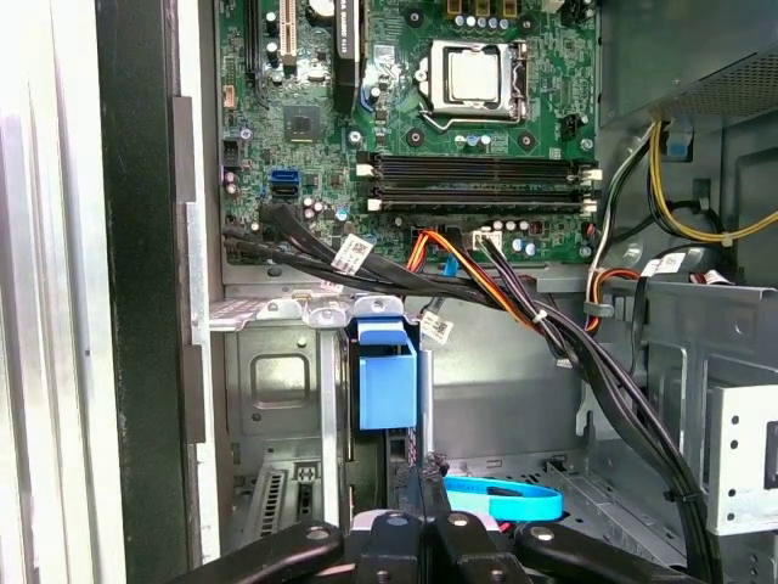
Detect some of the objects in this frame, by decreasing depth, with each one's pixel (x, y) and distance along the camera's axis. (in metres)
blue plastic latch: [680, 136]; 0.345 m
yellow cable: [655, 170]; 0.310 m
silver CPU processor: [481, 80]; 0.309 m
green motherboard: [463, 97]; 0.307 m
black RAM slot: [419, 169]; 0.302 m
black RAM slot: [392, 198]; 0.294 m
black RAM slot: [253, 35]; 0.287 m
blue wrist strap: [466, 494]; 0.184 m
blue plastic latch: [388, 364]; 0.171 m

